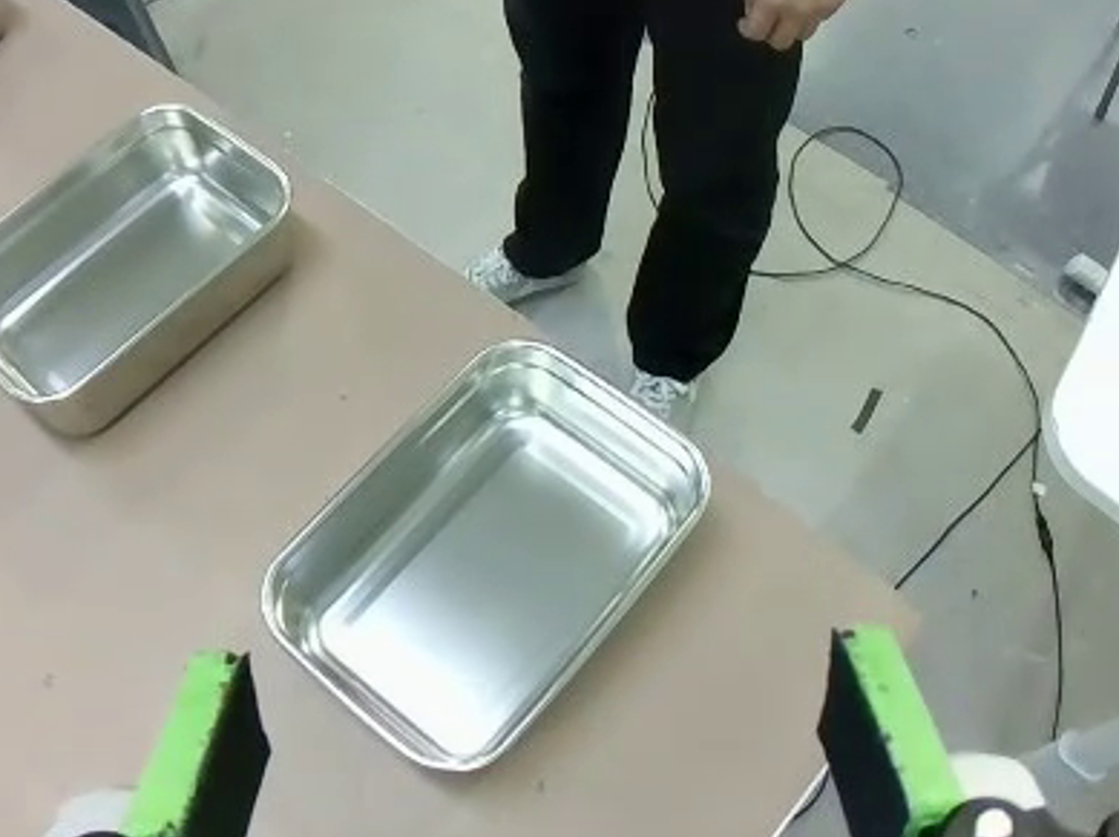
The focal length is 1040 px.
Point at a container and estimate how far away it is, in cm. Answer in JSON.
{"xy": [444, 596], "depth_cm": 47.8}
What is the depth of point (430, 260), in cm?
57.6
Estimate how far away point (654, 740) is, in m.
0.440
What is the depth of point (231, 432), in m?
0.522
